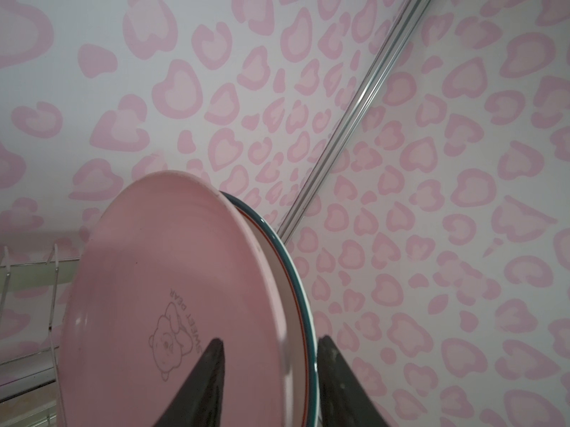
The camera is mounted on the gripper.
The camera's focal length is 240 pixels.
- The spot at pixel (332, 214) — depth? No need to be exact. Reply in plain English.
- I'd say 0.66m.
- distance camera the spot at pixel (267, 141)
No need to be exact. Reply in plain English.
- About 0.49m from the camera.
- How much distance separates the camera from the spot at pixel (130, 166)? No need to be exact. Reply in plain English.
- About 0.33m.
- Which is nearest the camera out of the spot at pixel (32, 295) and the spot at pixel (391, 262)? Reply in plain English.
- The spot at pixel (32, 295) is closest.
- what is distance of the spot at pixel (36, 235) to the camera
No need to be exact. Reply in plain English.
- 0.29m.
